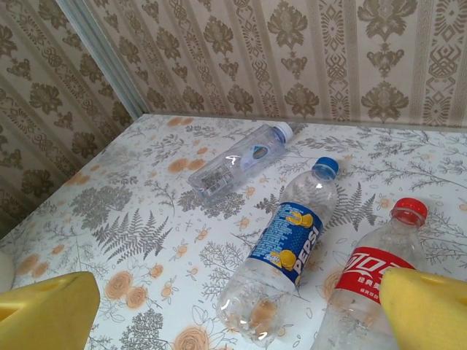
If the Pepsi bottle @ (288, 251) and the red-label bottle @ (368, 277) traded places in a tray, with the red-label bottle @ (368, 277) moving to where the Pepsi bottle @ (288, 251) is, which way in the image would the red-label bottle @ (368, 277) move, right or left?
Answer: left
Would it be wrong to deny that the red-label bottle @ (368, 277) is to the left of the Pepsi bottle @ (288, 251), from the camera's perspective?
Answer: no
